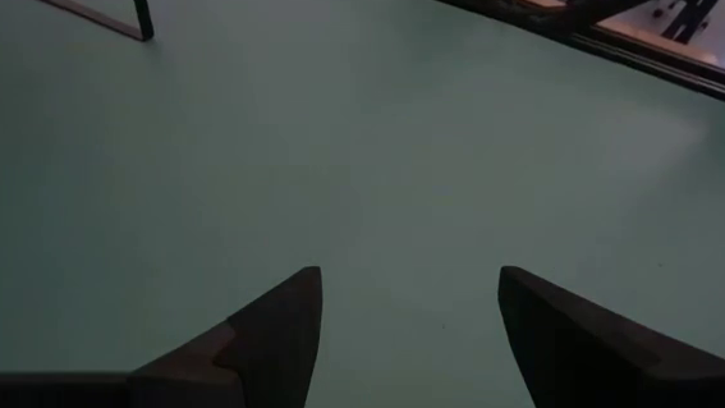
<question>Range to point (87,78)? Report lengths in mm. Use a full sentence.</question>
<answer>The distance between the lens and point (87,78) is 276 mm.</answer>
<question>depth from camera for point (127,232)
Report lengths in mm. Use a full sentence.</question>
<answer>The camera is separated from point (127,232) by 205 mm.</answer>
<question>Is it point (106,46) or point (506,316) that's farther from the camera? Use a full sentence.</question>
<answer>In terms of distance to the camera, between point (106,46) and point (506,316) the larger belongs to point (106,46).</answer>
